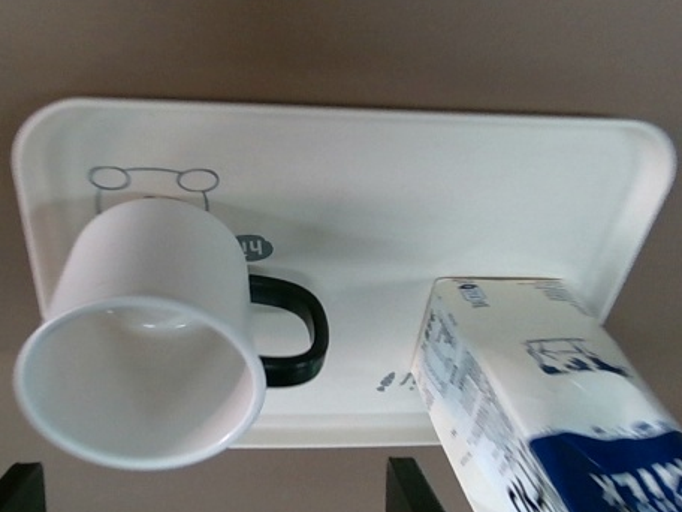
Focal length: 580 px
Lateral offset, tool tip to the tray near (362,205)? right 6.2 centimetres
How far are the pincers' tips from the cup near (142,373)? approximately 12.8 centimetres
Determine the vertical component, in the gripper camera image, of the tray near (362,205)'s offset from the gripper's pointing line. up 7.5 centimetres
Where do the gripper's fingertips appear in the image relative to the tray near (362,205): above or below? below
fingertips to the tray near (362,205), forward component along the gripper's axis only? approximately 12.7 centimetres
